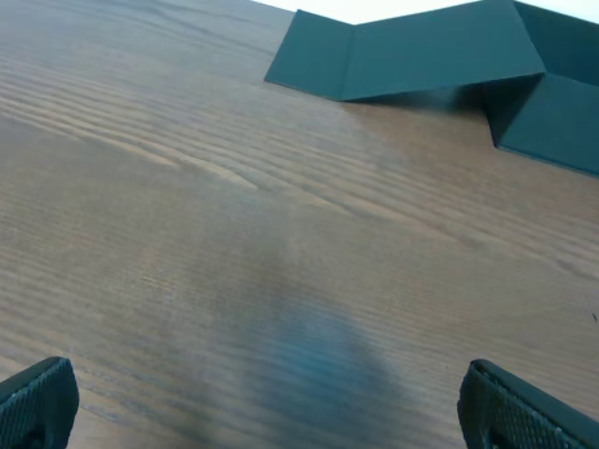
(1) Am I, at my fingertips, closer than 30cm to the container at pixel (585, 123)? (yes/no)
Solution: No.
